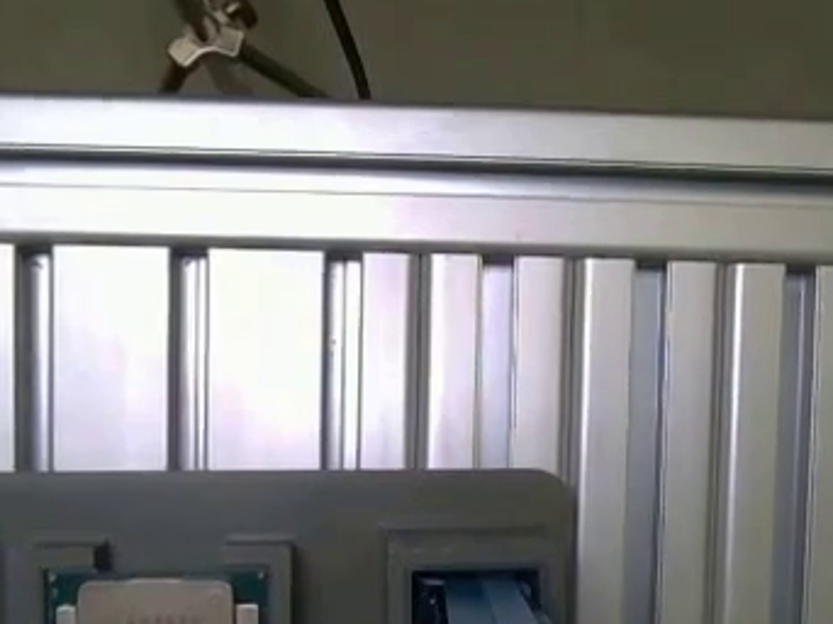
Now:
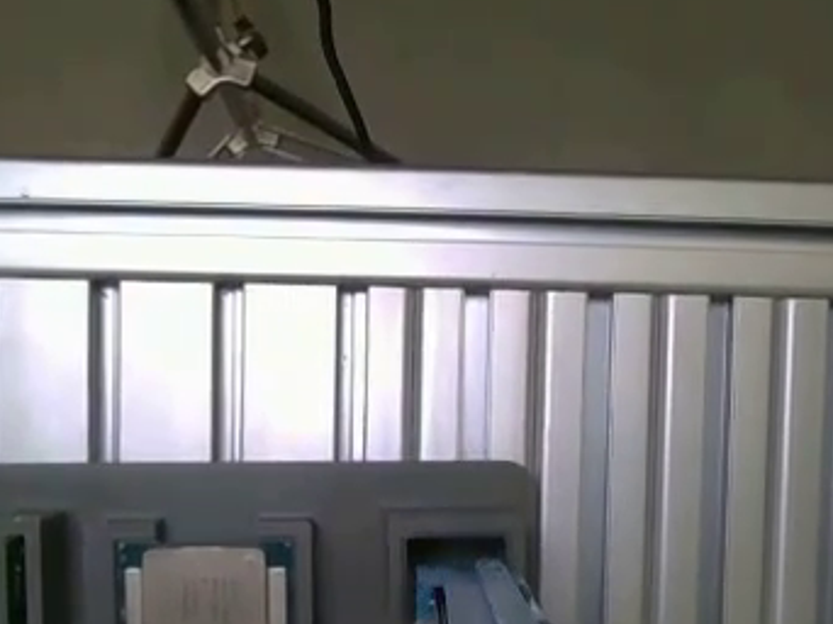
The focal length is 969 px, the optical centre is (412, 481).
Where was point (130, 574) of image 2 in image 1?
[62, 612]
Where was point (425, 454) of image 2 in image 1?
[433, 462]
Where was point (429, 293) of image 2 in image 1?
[438, 261]
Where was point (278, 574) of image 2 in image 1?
[250, 612]
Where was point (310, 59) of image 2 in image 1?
[304, 37]
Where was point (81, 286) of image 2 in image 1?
[6, 252]
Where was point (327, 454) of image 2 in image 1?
[312, 462]
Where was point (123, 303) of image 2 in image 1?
[57, 274]
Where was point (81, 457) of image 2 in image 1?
[6, 465]
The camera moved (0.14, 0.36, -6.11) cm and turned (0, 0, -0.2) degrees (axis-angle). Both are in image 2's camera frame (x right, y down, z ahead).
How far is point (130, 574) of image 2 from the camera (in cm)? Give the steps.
Match in image 1: (62, 612)
Lens distortion: small
With the camera's turn undone = (62, 612) rotated by (0, 0, 0.2) degrees = (62, 611)
Parallax in x = 62 − 130 = -68 px
Pixels from centre = 62 − 412 = -350 px
Depth = (focal length × move right − pixels from centre × move ahead) ÷ parallax = (969 × 0.14 − (-350) × (-6.11)) ÷ (-68) = (135.66 − 2138.5) ÷ (-68) = -2002.84 ÷ (-68) = 29.5 cm
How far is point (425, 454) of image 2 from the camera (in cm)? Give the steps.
Match in image 1: (433, 462)
Lens distortion: small
With the camera's turn undone = (433, 462) rotated by (0, 0, 0.2) degrees = (433, 462)
Parallax in x = 433 − 425 = 8 px, too small to triangulate
Depth by eye ≈ 31.2 cm
